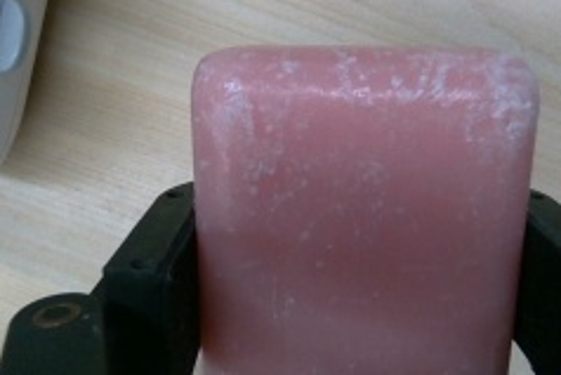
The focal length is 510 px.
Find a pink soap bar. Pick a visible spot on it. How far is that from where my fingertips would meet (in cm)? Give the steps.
Where the fingertips would meet: at (346, 215), depth ≈ 11.2 cm
Pink soap bar: at (364, 145), depth ≈ 7.1 cm
Forward = object depth - fingertip depth = 7.1 - 11.2 = -4.1 cm
Right of the fingertips ≈ -0.1 cm
Down from the fingertips ≈ -1.2 cm
Total distance = √(forward² + right² + down²) = √((-4.1)² + (-0.1)² + (-1.2)²) = 4.3 cm
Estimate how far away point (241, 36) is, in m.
0.165
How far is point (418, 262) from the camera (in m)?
0.074
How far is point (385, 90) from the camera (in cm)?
6.9
